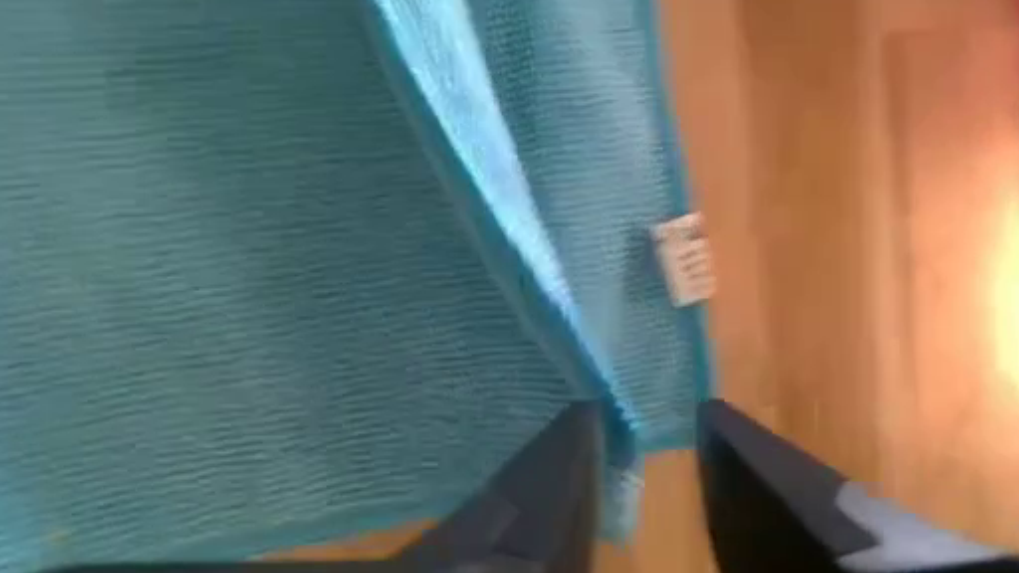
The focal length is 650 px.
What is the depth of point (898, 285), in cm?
18.6
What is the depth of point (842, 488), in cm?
7.3
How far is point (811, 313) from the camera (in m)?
0.179
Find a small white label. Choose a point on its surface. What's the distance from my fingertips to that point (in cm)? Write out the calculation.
Where the fingertips would meet: pixel (648, 426), depth ≈ 10.9 cm
Small white label: pixel (685, 257), depth ≈ 16.7 cm
Forward = object depth - fingertip depth = 16.7 - 10.9 = 5.8 cm
Right of the fingertips ≈ 1.5 cm
Down from the fingertips ≈ -3.4 cm
Total distance = √(forward² + right² + down²) = √(5.8² + 1.5² + (-3.4)²) = 6.9 cm
